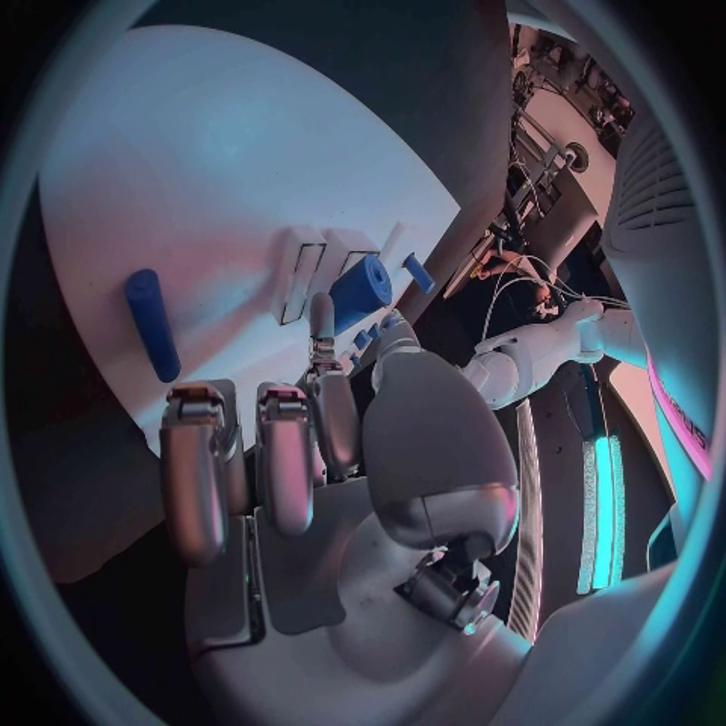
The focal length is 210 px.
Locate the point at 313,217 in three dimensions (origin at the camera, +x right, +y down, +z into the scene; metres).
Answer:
(-0.026, -0.068, 0.106)

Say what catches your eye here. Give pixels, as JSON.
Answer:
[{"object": "longer blue rod", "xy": [150, 321]}]

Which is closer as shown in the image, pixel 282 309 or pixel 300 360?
pixel 282 309

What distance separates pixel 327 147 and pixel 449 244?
361 mm

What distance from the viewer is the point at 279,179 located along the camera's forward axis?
2.92 inches

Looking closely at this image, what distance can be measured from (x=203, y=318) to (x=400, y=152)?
0.149m

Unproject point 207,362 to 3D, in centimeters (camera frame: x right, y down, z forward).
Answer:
(-10.2, 0.0, 11.7)

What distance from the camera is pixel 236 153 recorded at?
53mm

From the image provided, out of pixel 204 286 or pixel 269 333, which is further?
pixel 269 333

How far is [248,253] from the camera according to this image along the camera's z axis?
91 mm

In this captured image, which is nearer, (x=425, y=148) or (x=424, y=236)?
(x=425, y=148)

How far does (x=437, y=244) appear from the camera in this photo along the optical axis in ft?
1.001

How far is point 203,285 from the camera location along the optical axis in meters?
0.081

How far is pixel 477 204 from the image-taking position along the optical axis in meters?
0.307

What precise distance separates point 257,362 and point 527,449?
3.362 metres

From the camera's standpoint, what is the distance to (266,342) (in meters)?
0.158

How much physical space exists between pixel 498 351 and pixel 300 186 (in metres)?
0.369

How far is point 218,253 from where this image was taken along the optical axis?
0.077 meters
